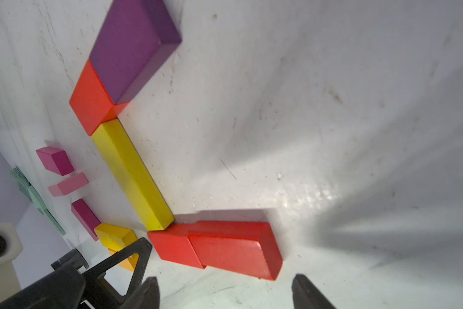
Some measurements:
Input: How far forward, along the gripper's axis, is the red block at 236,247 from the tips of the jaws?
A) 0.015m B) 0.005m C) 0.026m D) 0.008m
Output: C) 0.026m
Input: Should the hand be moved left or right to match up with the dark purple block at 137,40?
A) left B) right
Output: A) left
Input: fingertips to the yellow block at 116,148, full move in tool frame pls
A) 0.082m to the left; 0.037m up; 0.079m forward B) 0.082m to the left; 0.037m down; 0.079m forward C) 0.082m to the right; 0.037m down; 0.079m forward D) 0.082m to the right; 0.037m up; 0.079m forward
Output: A) 0.082m to the left; 0.037m up; 0.079m forward
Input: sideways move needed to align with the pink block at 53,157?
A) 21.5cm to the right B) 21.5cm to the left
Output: B) 21.5cm to the left
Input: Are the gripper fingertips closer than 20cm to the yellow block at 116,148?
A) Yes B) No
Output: A) Yes
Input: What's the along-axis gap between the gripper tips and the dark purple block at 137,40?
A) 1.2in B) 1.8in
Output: B) 1.8in
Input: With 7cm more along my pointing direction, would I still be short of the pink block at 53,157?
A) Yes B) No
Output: A) Yes
